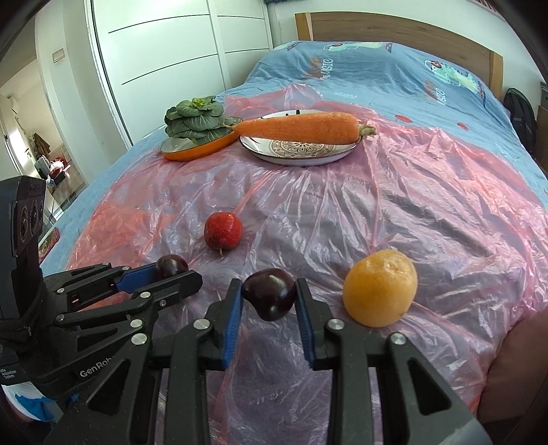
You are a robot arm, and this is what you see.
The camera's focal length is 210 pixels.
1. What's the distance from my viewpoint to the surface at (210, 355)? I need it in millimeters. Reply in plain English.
Around 66 mm.
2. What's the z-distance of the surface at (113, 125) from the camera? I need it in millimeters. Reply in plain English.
Approximately 662 mm.
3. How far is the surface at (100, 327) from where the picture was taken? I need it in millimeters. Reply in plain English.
Around 74 mm.
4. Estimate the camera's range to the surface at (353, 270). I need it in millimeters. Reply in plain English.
Roughly 120 mm from the viewpoint.
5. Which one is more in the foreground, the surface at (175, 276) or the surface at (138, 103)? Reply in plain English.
the surface at (175, 276)
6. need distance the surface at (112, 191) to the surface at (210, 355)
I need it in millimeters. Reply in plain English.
They're about 350 mm apart.
